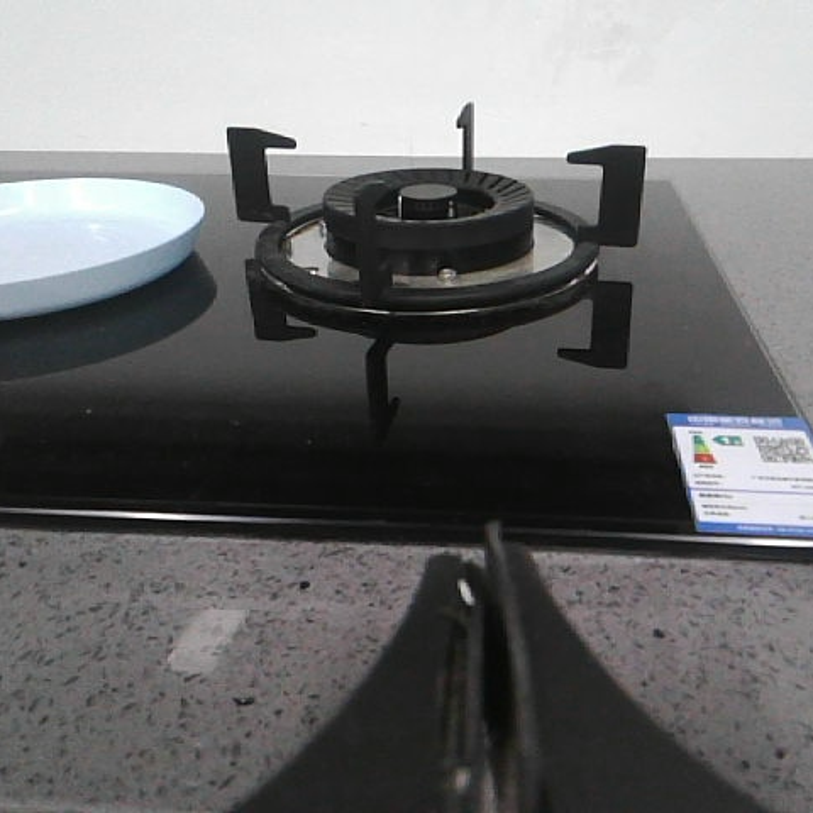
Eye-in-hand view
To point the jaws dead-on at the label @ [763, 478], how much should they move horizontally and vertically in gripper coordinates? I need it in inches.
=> It's 3.4 in to the right and 1.8 in down.
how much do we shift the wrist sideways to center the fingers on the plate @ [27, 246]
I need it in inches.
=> From here, 9.2 in to the left.
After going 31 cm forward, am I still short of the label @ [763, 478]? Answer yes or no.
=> no
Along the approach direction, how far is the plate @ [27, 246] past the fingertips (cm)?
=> Around 33.9 cm forward.
